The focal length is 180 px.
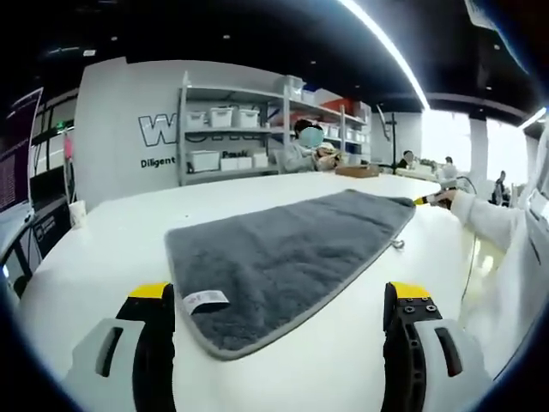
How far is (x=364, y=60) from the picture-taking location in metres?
2.35

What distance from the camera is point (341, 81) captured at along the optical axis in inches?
132.62

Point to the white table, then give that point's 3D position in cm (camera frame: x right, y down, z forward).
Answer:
(129, 240), at (-33.7, 8.0, 30.8)

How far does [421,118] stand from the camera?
13.121ft

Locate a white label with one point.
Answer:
(202, 300)

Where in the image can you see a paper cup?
[75,211]

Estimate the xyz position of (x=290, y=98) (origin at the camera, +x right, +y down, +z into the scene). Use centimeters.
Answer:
(20.2, -169.5, 252.0)

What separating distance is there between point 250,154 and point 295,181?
85.82 inches

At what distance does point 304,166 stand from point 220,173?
1142 mm

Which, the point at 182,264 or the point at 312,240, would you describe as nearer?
the point at 182,264

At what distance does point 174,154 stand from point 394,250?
9.017 feet

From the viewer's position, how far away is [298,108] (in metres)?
3.06

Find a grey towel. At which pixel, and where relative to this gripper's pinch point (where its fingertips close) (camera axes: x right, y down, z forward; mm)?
(283,257), offset (12, 31, 152)

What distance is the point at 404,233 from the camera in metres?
0.34

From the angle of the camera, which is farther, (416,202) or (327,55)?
(327,55)

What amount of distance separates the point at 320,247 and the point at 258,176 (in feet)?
9.62

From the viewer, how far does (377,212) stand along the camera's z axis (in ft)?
1.55

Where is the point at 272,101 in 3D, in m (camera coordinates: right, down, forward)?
(-0.088, -1.742, 2.705)

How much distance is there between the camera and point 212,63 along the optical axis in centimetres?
218.8

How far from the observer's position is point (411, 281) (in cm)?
19.3

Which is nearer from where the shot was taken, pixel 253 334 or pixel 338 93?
pixel 253 334
